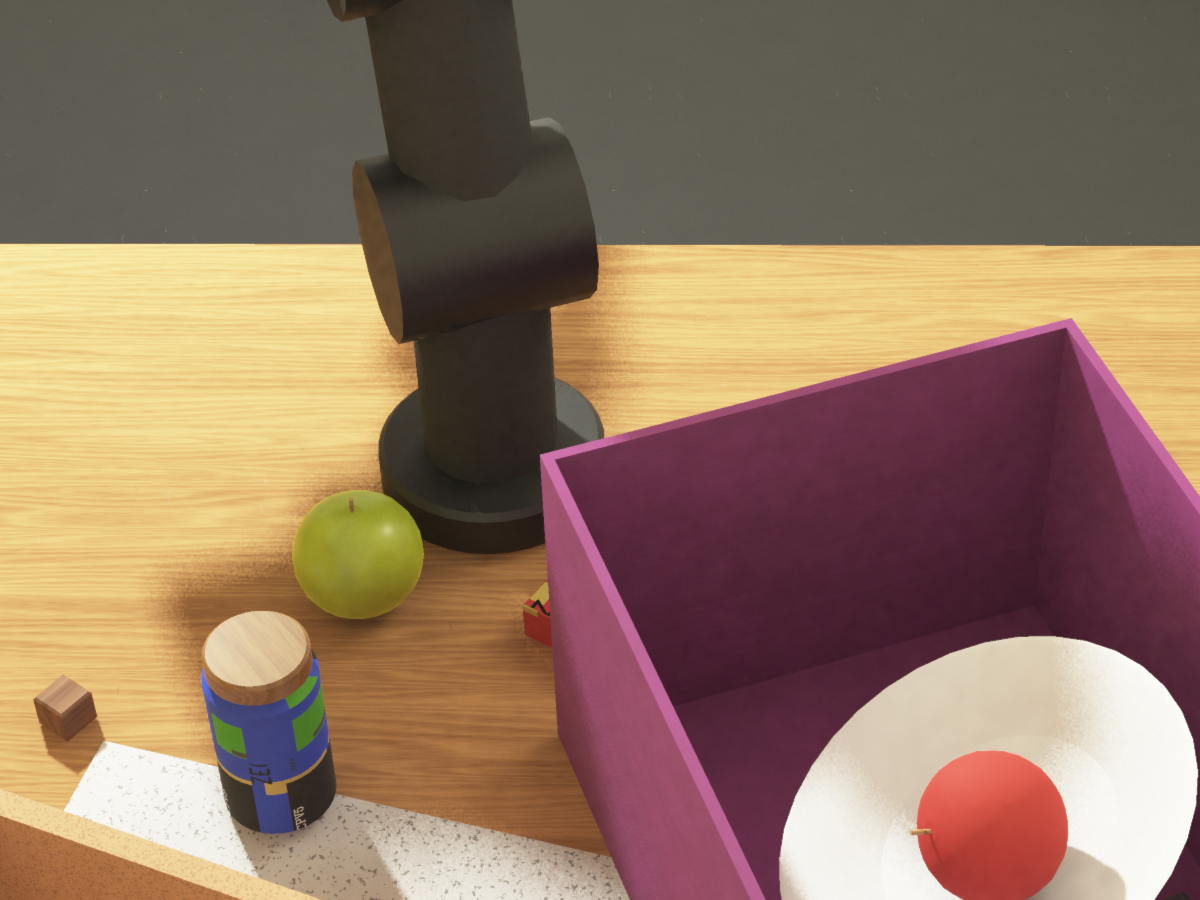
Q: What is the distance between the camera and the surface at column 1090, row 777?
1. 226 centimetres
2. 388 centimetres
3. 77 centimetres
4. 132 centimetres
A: 4
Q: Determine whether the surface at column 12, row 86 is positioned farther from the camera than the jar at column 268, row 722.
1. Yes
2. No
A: 1
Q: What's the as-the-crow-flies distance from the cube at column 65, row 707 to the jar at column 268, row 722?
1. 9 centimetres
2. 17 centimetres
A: 2
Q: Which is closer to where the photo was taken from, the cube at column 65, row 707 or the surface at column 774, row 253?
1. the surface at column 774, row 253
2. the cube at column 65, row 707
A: 2
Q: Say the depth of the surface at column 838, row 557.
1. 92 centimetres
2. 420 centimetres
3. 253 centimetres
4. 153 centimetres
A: 4
